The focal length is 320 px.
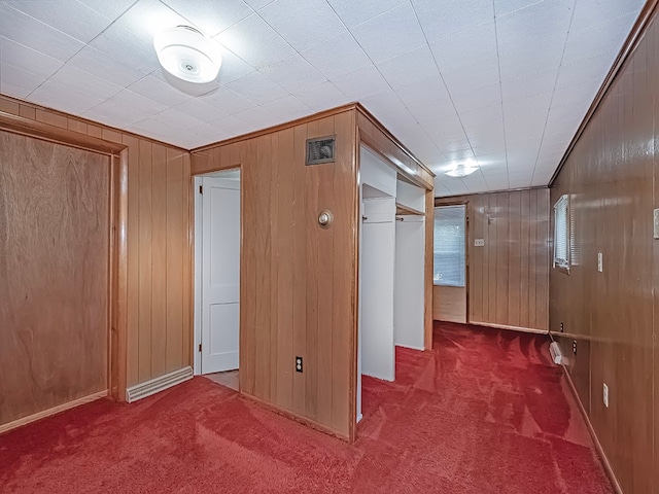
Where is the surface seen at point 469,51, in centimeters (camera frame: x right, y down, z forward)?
(70, -98, 160)

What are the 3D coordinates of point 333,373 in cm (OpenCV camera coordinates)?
(3, 91, 229)

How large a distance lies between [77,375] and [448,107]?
3591 millimetres

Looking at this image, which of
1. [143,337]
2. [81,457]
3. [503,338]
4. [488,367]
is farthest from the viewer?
[503,338]

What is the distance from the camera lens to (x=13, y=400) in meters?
2.29

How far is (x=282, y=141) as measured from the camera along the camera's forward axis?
8.52ft

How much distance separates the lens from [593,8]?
131 centimetres

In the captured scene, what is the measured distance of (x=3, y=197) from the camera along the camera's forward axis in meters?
2.22

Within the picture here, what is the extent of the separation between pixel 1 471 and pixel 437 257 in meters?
5.83

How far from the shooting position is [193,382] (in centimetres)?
317

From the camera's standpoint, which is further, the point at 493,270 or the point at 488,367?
the point at 493,270

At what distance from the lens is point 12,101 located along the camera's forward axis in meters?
2.13

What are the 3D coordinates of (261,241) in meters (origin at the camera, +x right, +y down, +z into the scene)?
(-0.59, -0.05, 2.72)

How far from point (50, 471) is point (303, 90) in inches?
109

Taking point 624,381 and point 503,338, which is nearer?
point 624,381

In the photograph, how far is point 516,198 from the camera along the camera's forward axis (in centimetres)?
532

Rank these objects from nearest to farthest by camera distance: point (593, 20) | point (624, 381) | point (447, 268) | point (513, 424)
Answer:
point (593, 20), point (624, 381), point (513, 424), point (447, 268)

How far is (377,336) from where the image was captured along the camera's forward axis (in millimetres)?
3348

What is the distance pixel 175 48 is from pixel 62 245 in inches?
78.9

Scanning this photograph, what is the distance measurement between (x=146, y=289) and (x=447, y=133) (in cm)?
303

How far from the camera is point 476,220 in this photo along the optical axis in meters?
5.67

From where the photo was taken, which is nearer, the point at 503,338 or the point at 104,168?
the point at 104,168

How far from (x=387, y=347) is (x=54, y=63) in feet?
10.8
